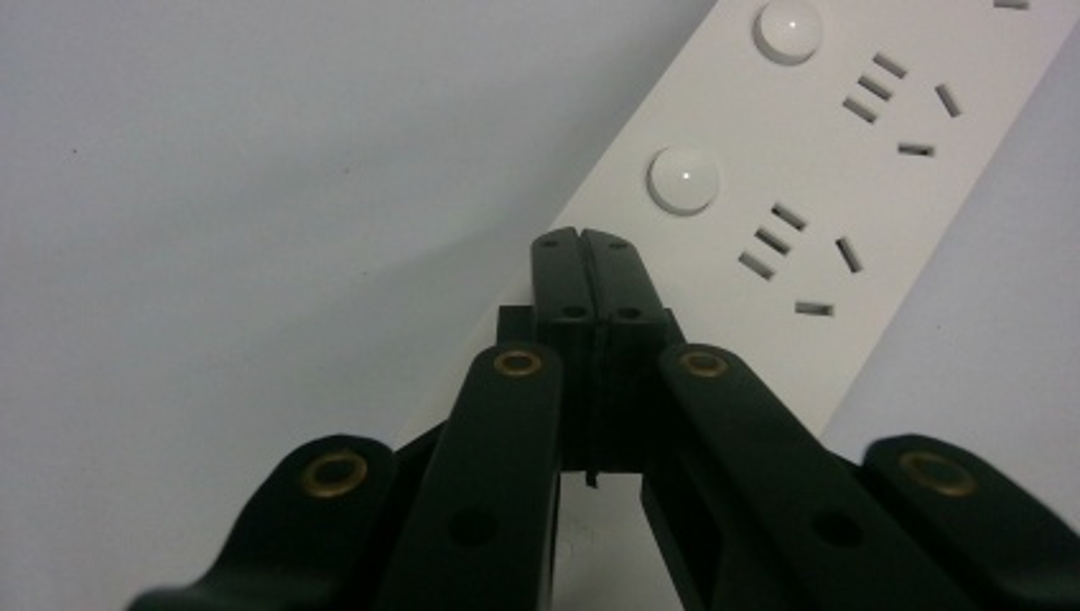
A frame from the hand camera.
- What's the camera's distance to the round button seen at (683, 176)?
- 0.12 m
